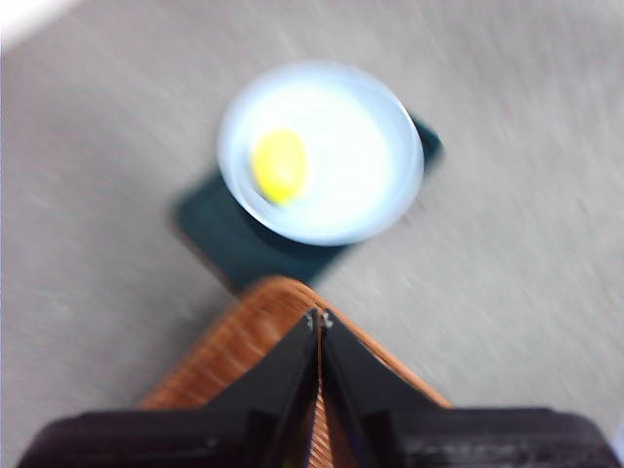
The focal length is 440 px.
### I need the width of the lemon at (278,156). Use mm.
Roughly 53 millimetres.

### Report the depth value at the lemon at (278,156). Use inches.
The camera is 16.8 inches from the lemon at (278,156).

